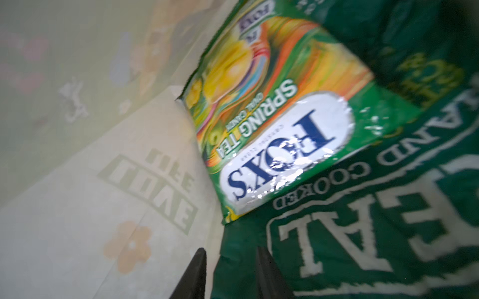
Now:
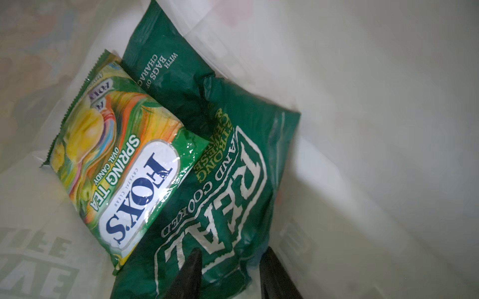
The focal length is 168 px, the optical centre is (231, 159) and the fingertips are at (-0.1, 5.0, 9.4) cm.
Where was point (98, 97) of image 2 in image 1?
[251, 26]
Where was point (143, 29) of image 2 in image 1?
out of view
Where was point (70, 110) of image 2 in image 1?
[212, 43]
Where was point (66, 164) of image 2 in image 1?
[201, 102]
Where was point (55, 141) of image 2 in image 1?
[192, 76]
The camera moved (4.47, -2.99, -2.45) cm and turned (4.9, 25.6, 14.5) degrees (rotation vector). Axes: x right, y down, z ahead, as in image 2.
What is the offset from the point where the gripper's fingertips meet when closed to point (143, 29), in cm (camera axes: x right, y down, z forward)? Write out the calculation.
Same point in image 1: out of view, so can't triangulate
Depth by eye ≈ 14.5 cm
Right of the camera ≈ -7.6 cm
Down from the camera ≈ -10.6 cm
Offset = (right, down, depth) - fingertips = (-7.6, -10.6, 14.5) - (-0.1, 5.0, 9.4) = (-7.5, -15.6, 5.1) cm
Would closing now pinch that exact spot? no
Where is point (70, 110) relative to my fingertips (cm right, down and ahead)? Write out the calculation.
Same point in image 1: (212, 43)
Lens distortion: small, but non-square pixels can throw off triangulation
Depth by eye ≈ 15.5 cm
Right of the camera = (x - centre x) * depth / focal length = (70 - 231) * 15.5 / 168 = -14.9 cm
Down from the camera = (y - centre y) * depth / focal length = (110 - 159) * 15.5 / 168 = -4.5 cm
Offset = (right, down, depth) - fingertips = (-14.9, -4.5, 15.5) - (-0.1, 5.0, 9.4) = (-14.8, -9.5, 6.1) cm
Would closing now pinch that exact spot? no
